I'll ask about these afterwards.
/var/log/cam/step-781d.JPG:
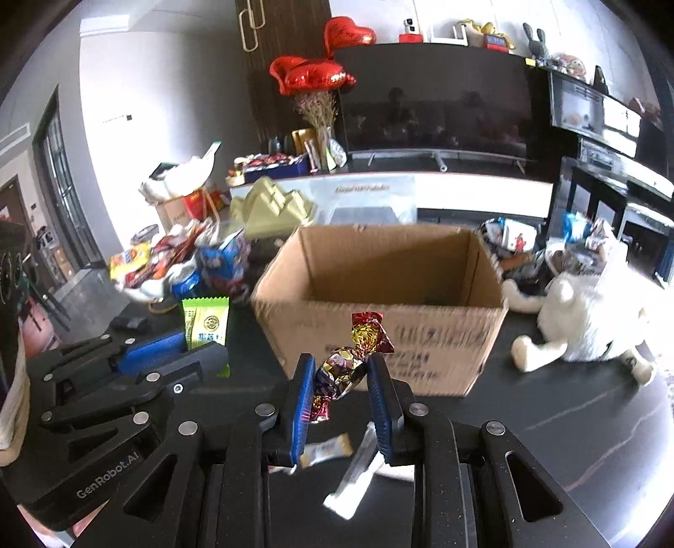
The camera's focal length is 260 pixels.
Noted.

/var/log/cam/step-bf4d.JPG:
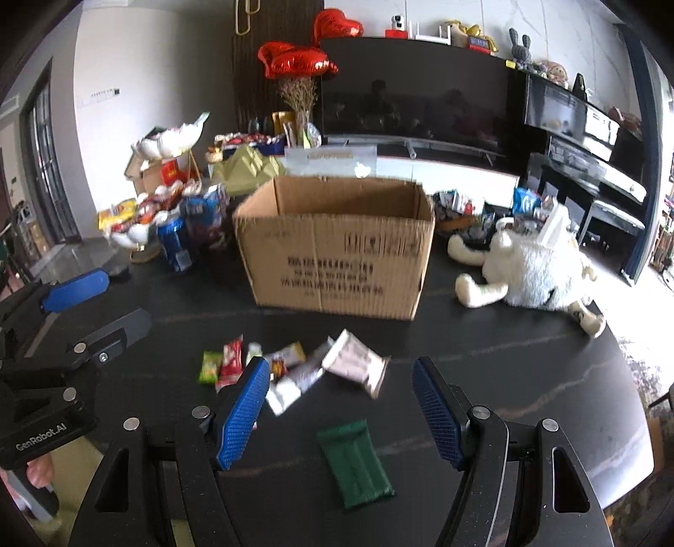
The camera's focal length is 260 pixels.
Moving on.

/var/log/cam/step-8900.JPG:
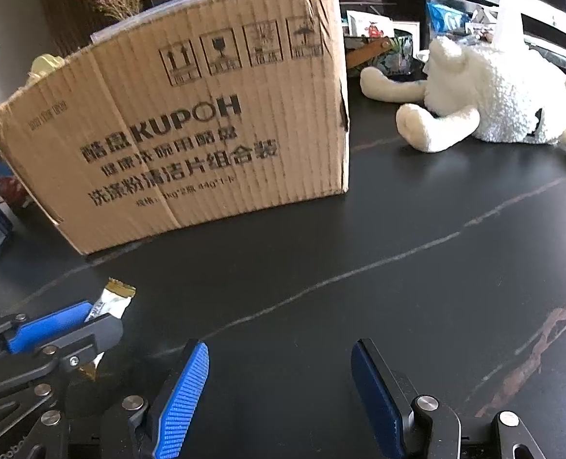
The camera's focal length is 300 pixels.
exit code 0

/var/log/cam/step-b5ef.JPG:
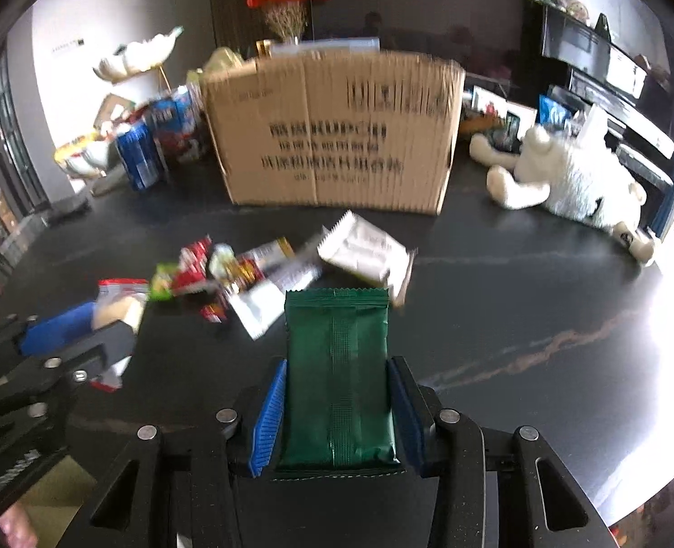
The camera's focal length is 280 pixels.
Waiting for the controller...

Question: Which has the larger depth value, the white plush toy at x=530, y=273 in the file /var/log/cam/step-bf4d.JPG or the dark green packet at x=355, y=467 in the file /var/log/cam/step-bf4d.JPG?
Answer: the white plush toy

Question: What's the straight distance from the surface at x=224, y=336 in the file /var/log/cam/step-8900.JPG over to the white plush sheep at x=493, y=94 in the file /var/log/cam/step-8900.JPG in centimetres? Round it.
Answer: Close to 31cm.

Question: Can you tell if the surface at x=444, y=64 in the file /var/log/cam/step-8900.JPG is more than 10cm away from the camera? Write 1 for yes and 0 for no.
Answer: 1

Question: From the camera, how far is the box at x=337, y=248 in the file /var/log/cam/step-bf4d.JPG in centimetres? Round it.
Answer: I'd say 29cm.

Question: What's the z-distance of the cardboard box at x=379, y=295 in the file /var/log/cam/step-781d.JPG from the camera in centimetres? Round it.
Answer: Its depth is about 38cm.

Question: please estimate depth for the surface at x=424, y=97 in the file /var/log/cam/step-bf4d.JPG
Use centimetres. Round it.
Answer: The surface at x=424, y=97 in the file /var/log/cam/step-bf4d.JPG sits about 122cm away.

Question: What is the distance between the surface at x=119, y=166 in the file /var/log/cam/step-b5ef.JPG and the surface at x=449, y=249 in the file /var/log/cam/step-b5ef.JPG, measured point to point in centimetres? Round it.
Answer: Just about 72cm.

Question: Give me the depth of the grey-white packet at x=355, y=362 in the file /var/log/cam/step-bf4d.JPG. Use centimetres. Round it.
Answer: 27cm, roughly.

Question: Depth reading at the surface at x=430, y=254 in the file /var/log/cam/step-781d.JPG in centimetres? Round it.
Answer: I'd estimate 32cm.

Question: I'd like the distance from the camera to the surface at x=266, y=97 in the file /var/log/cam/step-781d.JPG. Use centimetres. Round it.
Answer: It's 136cm away.

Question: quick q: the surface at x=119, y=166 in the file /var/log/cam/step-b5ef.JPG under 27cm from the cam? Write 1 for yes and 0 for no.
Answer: 0

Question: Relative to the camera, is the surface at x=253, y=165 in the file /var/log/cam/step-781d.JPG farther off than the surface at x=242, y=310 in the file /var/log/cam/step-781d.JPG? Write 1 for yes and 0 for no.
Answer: 1

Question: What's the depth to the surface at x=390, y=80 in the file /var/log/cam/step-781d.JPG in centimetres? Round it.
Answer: Somewhere near 111cm.

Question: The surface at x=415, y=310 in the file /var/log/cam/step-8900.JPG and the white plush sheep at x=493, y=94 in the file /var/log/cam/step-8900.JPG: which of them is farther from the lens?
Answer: My answer is the white plush sheep at x=493, y=94 in the file /var/log/cam/step-8900.JPG.

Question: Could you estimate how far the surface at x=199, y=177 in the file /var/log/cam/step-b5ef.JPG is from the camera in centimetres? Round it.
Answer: About 37cm.

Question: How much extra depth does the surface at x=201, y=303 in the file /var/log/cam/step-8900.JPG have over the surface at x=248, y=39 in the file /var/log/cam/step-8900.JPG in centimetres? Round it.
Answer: Something like 5cm.

